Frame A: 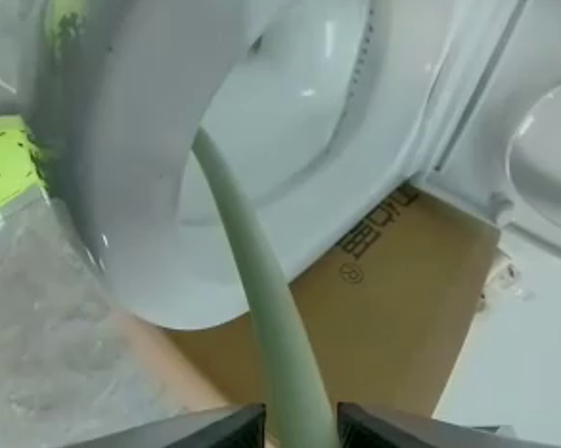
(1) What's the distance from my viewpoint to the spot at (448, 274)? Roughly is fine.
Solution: 43 cm.
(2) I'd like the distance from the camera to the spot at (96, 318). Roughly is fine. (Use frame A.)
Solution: Maybe 71 cm.
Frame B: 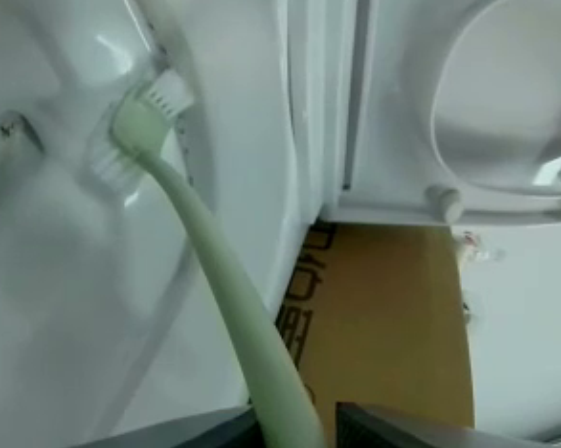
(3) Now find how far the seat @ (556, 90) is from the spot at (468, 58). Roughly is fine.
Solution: Close to 14 cm.
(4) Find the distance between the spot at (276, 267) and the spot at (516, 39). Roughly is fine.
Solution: ~37 cm
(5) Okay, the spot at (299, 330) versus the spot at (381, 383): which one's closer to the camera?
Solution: The spot at (381, 383) is nearer.
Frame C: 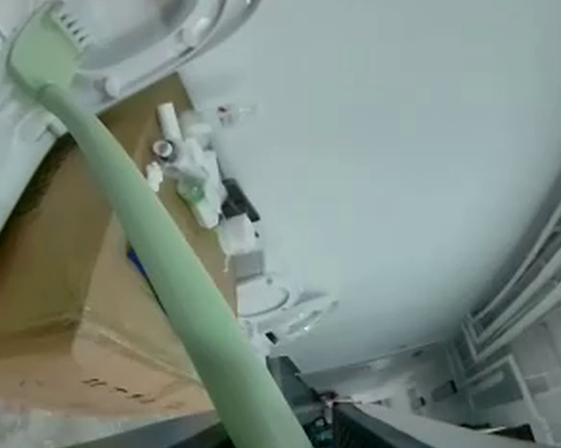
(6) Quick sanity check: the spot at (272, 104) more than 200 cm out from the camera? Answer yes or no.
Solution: no
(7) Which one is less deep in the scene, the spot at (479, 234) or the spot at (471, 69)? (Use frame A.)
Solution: The spot at (471, 69) is the nearer one.
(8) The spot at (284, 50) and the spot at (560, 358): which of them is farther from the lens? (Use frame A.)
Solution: Farther: the spot at (560, 358)
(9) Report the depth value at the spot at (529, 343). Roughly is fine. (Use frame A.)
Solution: The spot at (529, 343) sits about 71 cm away.
